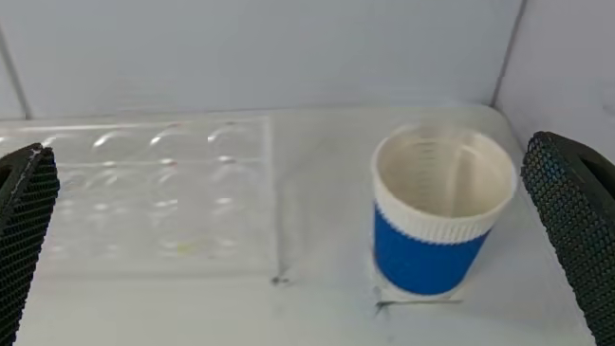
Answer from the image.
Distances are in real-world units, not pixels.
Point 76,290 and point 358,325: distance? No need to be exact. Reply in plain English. 18 cm or so.
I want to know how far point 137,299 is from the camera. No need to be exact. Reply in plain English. The camera is 39 cm from point 137,299.
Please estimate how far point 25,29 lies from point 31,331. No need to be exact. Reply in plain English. Estimated: 23 cm.
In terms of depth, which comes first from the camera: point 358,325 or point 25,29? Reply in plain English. Point 358,325 sits closer.
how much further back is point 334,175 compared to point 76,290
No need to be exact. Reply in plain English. The gap is 8 cm.
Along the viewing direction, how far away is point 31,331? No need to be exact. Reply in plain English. Its depth is about 37 cm.
